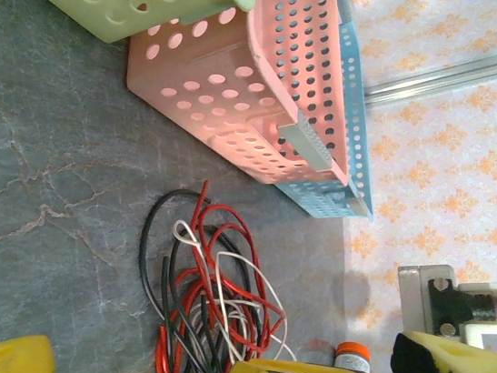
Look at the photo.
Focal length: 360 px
distance from fingertips to the pink basket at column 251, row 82? Roughly is fine.
Answer: 14 centimeters
